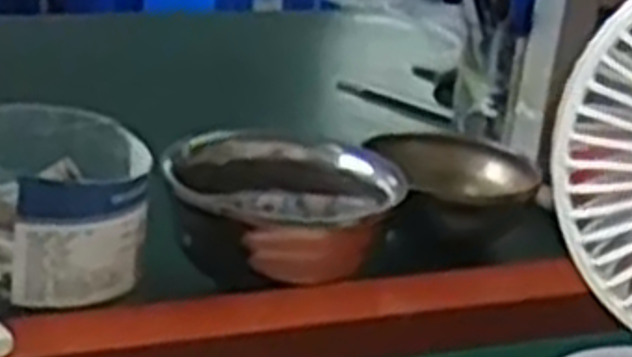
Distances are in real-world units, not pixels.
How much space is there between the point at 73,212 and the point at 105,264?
1.29 inches

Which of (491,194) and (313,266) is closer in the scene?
(313,266)

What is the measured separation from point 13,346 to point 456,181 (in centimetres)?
34.8

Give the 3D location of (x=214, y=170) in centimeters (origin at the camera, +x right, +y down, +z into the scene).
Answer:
(-5.6, -0.5, 74.9)

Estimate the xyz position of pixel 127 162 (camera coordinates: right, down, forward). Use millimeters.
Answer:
(-98, -8, 695)

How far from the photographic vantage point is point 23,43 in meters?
1.418

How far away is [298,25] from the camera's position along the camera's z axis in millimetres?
1437

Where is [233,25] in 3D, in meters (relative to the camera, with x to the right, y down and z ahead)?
(-0.088, -0.164, 1.438)

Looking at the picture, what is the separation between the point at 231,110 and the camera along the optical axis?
144.0cm

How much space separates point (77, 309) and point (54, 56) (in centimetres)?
82.2

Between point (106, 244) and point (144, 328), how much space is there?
4.6 cm

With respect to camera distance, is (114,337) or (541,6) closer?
(114,337)

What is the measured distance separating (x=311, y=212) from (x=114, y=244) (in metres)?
0.131

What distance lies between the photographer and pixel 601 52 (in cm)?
53.4

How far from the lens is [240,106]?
56.62 inches

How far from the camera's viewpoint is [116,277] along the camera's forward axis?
2.124 ft

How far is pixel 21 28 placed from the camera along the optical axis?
1419 mm

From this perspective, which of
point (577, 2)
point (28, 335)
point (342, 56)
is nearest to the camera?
point (28, 335)

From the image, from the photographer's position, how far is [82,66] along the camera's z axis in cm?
142.7

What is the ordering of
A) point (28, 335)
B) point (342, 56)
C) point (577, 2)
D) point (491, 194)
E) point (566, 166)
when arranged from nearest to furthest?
point (566, 166) < point (28, 335) < point (491, 194) < point (577, 2) < point (342, 56)

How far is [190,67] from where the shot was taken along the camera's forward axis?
1.439 metres

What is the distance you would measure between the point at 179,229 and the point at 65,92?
0.752 meters

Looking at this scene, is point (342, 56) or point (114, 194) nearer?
point (114, 194)
